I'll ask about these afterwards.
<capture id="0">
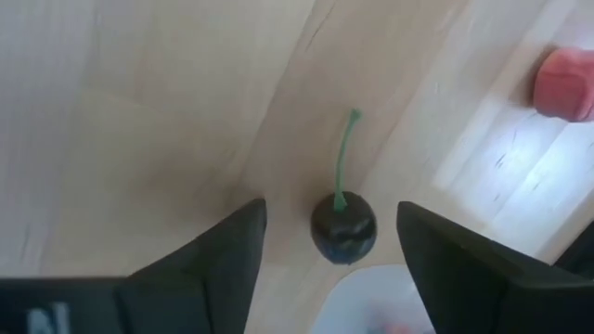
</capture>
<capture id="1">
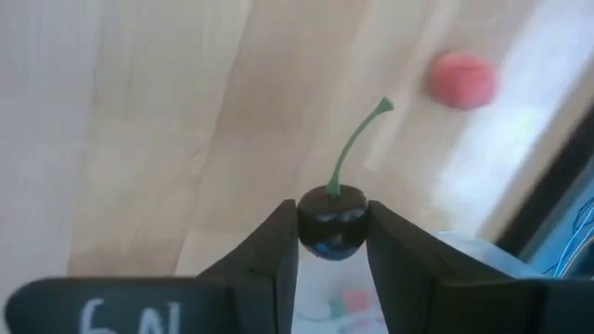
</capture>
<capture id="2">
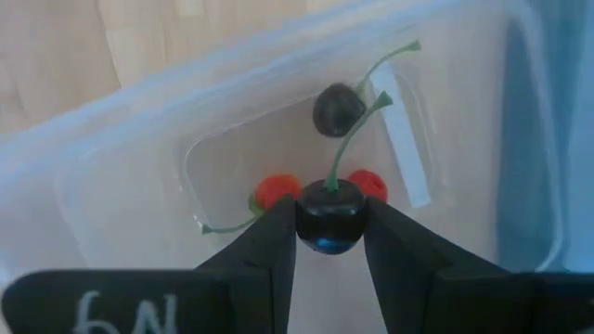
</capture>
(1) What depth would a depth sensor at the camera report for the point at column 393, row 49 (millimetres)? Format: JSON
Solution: {"estimate_mm": 145}
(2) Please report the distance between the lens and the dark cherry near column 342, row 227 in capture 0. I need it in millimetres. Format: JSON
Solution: {"estimate_mm": 104}
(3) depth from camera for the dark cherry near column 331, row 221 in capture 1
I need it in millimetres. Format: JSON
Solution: {"estimate_mm": 94}
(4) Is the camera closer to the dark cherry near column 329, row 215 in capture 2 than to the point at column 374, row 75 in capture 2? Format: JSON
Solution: {"estimate": true}
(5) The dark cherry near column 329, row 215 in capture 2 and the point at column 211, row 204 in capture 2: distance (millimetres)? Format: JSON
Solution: {"estimate_mm": 83}
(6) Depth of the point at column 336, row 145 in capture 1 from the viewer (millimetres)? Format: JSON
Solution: {"estimate_mm": 152}
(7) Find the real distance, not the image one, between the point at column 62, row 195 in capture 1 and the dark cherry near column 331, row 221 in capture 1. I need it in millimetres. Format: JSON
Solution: {"estimate_mm": 110}
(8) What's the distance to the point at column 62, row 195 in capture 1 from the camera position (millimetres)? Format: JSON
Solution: {"estimate_mm": 122}
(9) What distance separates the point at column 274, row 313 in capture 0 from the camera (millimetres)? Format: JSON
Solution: {"estimate_mm": 135}
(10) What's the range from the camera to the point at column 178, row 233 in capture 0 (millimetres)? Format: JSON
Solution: {"estimate_mm": 98}
